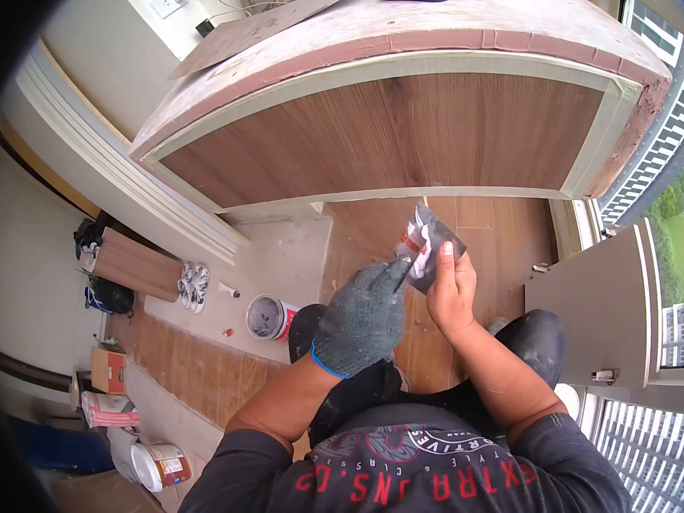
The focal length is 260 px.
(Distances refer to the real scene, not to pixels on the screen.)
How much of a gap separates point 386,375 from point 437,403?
0.12 m

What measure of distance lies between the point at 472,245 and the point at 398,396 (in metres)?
0.65

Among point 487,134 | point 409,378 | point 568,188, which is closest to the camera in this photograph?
point 487,134

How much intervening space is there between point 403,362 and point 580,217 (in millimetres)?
770

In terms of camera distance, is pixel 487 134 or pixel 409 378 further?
pixel 409 378

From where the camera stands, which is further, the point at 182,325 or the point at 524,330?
the point at 182,325

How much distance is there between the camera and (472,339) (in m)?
0.30

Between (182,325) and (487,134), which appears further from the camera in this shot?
(182,325)

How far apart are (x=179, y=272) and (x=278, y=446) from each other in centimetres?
142.2

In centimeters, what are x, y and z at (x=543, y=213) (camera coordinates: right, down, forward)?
(77.9, -17.5, 79.1)

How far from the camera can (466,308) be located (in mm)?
300

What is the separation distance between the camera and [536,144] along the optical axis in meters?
0.21

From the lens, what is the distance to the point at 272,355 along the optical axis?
1.05 meters

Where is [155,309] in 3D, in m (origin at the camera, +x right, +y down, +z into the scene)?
(-1.316, 0.358, 1.461)

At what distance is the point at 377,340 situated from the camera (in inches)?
10.87

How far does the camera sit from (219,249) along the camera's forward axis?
4.047 feet

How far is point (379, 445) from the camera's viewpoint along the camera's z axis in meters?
0.25

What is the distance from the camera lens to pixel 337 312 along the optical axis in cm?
29.7

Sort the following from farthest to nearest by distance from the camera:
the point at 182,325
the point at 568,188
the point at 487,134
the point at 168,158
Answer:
the point at 182,325 > the point at 168,158 > the point at 568,188 > the point at 487,134

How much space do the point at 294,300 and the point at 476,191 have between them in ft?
3.09

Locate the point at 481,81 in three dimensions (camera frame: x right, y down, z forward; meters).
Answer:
(0.117, -0.157, 0.168)

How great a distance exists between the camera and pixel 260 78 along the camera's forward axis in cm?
20.9

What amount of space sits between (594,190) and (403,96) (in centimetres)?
31.0
